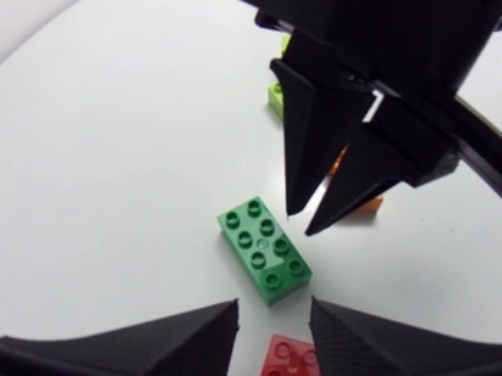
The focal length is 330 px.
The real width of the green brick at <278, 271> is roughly three centimetres.
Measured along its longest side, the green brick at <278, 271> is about six centimetres.
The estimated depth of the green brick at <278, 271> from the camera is nineteen centimetres.
